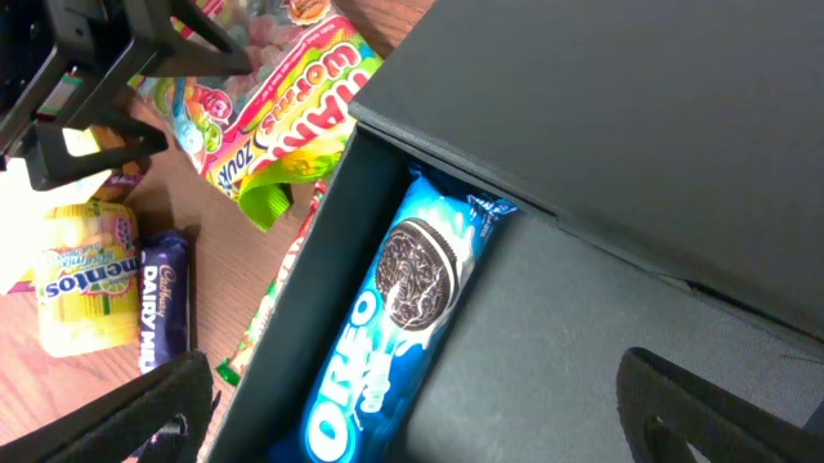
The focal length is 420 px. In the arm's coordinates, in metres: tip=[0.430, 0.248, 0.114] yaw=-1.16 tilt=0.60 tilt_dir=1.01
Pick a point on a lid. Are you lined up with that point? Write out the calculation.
Lid: pixel (631, 109)
Going straight down, the gripper lands at: (495, 313)
Offset right in the picture ~ 0.054 m
Offset up in the picture ~ 0.077 m
Picture right, in the arm's axes = (cos(yaw), sin(yaw)) = (cos(-1.16), sin(-1.16)) = (0.399, -0.917)
Picture up, in the arm's axes = (-sin(yaw), cos(yaw)) = (0.917, 0.399)
Move = offset right * picture right + offset up * picture up = 0.054 * (0.399, -0.917) + 0.077 * (0.917, 0.399) = (0.092, -0.019) m
Goal = tip + move = (0.430, 0.248) + (0.092, -0.019) = (0.522, 0.229) m
Distance to move = sqrt(0.092**2 + (-0.019)**2) = 0.094 m
Lined up (within 0.02 m)? 0.094 >= 0.02, so no
